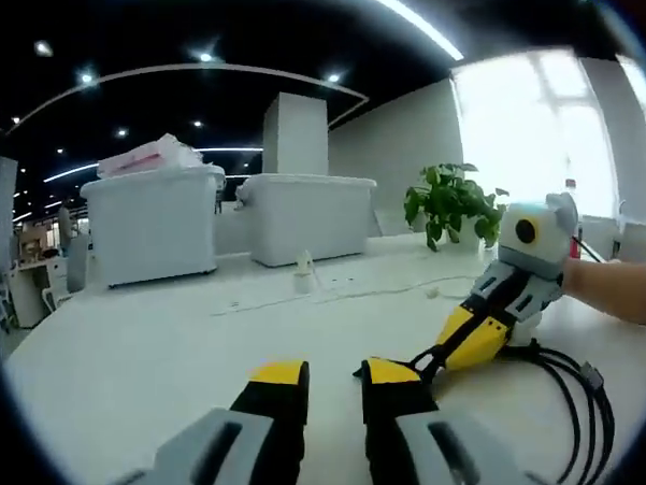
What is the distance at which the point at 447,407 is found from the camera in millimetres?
110

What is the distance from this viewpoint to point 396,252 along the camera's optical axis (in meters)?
0.761

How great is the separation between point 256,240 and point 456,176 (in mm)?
750

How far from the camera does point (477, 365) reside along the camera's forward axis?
145 mm

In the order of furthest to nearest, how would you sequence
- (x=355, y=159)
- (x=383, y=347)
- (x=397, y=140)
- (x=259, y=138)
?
1. (x=259, y=138)
2. (x=355, y=159)
3. (x=397, y=140)
4. (x=383, y=347)

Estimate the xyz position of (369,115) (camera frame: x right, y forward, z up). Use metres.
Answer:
(0.751, 3.365, 2.159)

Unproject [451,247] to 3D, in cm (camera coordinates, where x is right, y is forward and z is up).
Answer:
(48.4, 75.6, -1.7)

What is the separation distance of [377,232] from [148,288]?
1237mm

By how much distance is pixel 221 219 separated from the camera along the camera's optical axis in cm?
92.0

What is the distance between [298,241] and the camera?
625 millimetres

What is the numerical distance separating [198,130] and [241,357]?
4.864 meters

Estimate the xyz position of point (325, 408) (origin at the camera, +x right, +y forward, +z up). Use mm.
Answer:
(0, 131, -118)

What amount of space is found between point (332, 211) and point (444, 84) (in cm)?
279.9

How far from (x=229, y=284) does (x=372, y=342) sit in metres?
0.352

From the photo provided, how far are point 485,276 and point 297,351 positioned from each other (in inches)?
8.13

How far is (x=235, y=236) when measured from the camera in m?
0.944

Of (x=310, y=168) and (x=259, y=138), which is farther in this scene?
(x=259, y=138)

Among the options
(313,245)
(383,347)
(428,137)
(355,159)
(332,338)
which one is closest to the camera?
(383,347)

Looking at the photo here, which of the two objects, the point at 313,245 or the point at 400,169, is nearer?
the point at 313,245

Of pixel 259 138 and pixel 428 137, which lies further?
pixel 259 138

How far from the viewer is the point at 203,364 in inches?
7.08

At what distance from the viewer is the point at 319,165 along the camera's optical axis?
3.067 metres

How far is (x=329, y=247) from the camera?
68.1 centimetres
